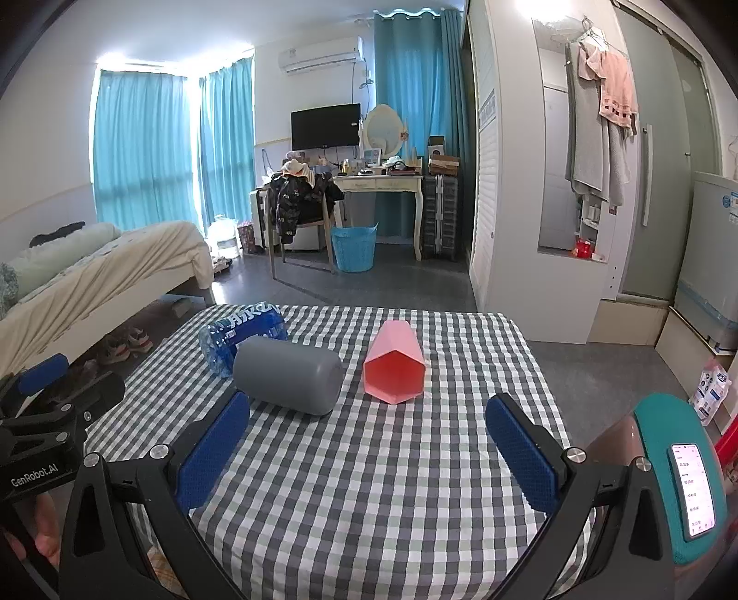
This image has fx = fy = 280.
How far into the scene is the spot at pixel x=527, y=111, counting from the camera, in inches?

31.0 in

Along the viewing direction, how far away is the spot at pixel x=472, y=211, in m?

2.129 m

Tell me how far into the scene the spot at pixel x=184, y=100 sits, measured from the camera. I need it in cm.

230.6 cm

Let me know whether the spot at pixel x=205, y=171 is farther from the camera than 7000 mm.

no

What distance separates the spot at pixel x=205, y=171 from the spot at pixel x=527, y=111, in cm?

368.6 cm

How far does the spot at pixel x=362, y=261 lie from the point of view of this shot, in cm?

210.3 cm

